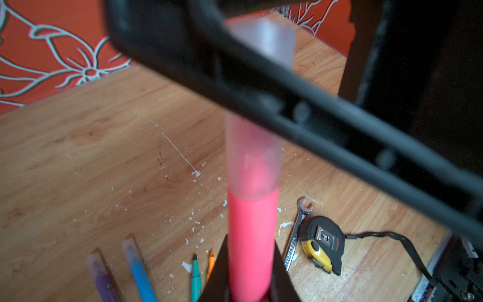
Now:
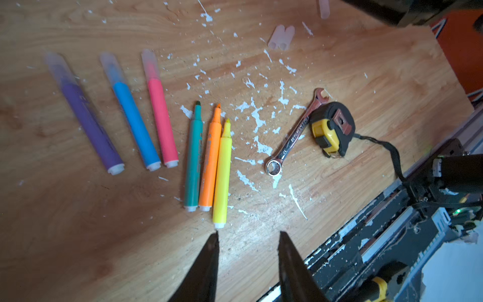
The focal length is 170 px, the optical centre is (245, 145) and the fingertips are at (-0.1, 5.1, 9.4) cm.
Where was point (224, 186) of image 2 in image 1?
out of view
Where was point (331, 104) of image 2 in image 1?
[312, 221]
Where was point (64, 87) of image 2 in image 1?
[97, 281]
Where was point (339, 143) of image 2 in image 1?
[331, 261]
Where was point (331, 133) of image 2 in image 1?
[319, 253]
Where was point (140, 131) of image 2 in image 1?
out of view
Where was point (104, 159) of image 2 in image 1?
out of view
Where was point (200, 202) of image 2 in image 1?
out of view
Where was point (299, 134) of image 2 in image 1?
[292, 254]
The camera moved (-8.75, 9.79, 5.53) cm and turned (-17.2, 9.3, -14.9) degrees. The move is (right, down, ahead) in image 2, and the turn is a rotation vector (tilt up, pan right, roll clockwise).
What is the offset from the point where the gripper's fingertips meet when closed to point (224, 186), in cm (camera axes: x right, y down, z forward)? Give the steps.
Match in image 1: out of view, so can't triangulate
Depth by eye: about 20.0 cm
Right of the camera: about -2.5 cm
Down from the camera: about 4.5 cm
Offset = (right, down, depth) - fingertips = (-2.5, 4.5, 20.0) - (-0.1, 5.1, 9.4) = (-2.4, -0.6, 10.6) cm
Between the fingers? no
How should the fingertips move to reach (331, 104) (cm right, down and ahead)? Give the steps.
Match in image 1: (312, 221)
Lens distortion: small, but non-square pixels can throw off triangulation
Depth by eye: about 24.2 cm
Right of the camera: about 12.2 cm
Down from the camera: about -5.4 cm
Offset = (right, down, depth) - fingertips = (12.2, -5.4, 24.2) - (-0.1, 5.1, 9.4) = (12.3, -10.5, 14.8) cm
Between the fingers? no
